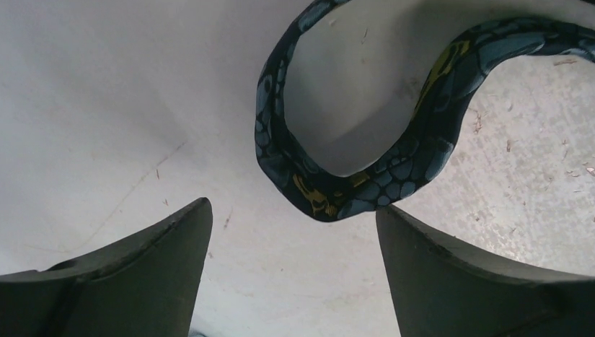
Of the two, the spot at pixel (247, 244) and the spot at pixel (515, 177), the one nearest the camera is the spot at pixel (515, 177).
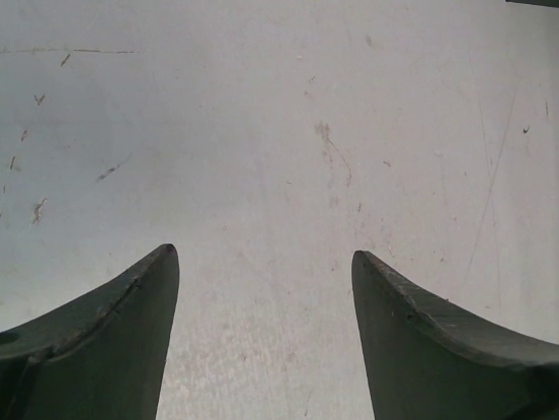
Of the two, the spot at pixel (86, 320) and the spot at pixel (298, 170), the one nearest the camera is the spot at pixel (86, 320).
